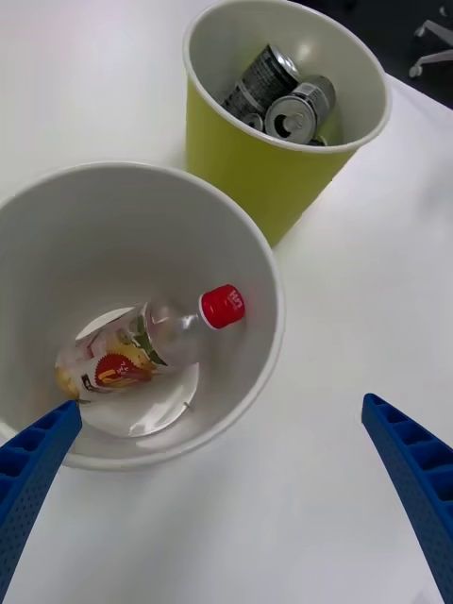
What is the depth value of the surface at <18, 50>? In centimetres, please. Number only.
57.4
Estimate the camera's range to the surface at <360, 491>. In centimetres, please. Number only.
43.6
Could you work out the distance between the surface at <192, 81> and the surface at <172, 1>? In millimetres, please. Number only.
544
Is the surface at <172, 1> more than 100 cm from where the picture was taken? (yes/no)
No.
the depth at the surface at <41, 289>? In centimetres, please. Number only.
32.5
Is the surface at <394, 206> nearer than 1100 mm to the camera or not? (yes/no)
Yes.
